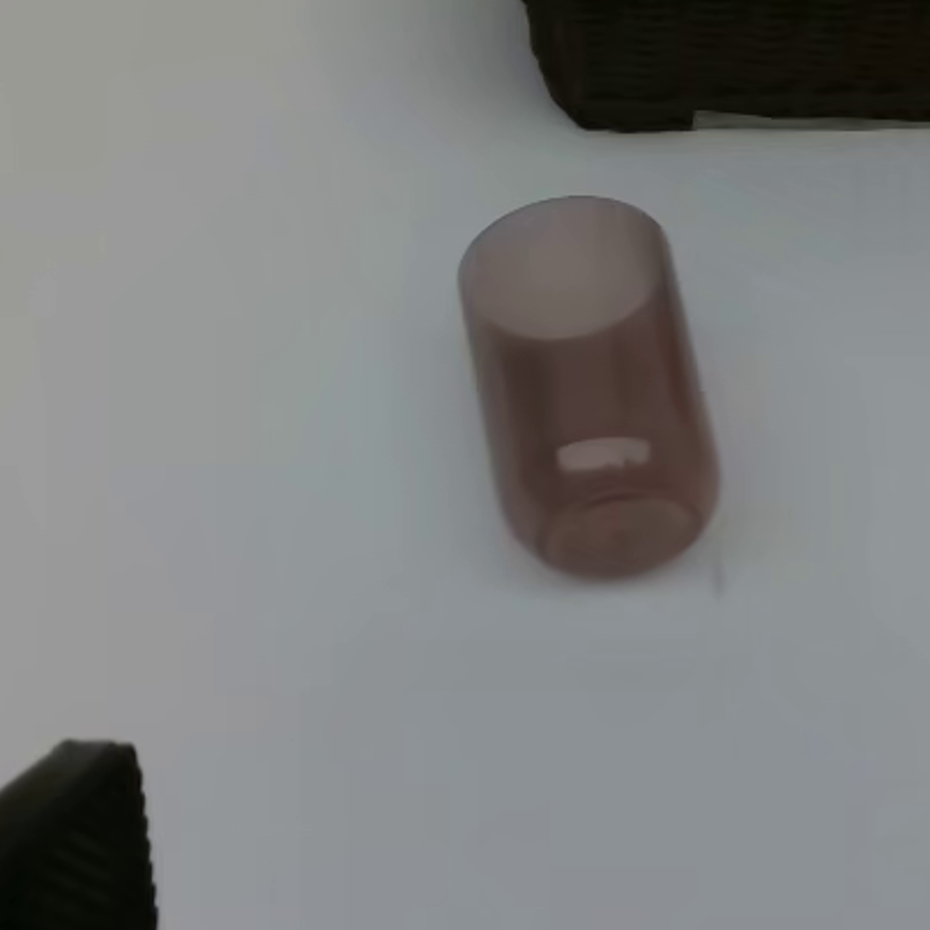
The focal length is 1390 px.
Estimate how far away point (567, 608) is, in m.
0.421
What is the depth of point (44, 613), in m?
0.417
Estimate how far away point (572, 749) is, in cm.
39.5
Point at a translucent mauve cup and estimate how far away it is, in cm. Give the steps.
Pixel: (574, 311)
Edges: (552, 200), (627, 575)
Size in pixels = sqrt((627 - 552)^2 + (575 - 200)^2) = 382 px
Physical size: about 11.8 cm
Depth = focal length * physical size / size in pixels = 1390 * 11.8 / 382 = 42.9 cm
